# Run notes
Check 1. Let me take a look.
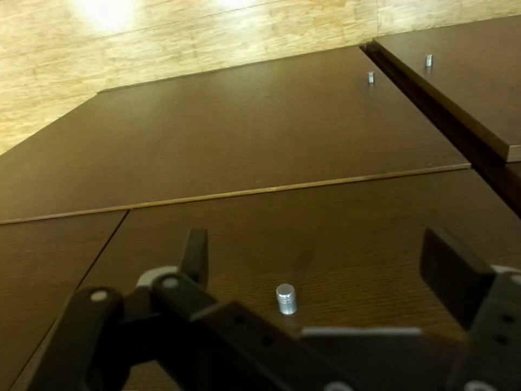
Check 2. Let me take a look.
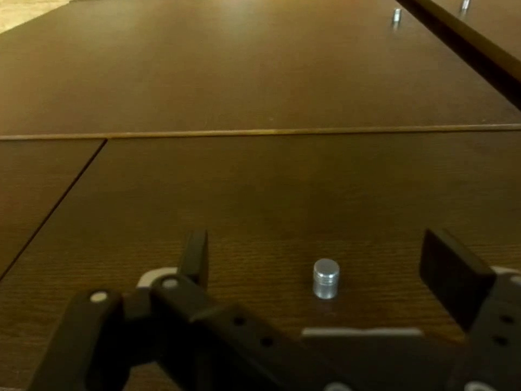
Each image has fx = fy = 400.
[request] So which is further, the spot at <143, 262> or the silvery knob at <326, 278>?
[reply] spot at <143, 262>
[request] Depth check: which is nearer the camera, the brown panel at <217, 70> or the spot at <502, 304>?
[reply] spot at <502, 304>
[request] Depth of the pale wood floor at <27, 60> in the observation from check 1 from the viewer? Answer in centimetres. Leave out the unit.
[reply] 110.1
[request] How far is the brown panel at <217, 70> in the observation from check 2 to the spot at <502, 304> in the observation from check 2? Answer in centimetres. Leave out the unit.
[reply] 41.8
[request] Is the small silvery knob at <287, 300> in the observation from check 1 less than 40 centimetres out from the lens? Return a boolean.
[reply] True
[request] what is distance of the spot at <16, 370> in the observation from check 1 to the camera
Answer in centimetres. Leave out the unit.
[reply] 25.4
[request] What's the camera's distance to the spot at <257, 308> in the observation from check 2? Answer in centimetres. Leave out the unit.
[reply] 18.9
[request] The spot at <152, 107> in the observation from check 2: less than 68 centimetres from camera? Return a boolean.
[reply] True
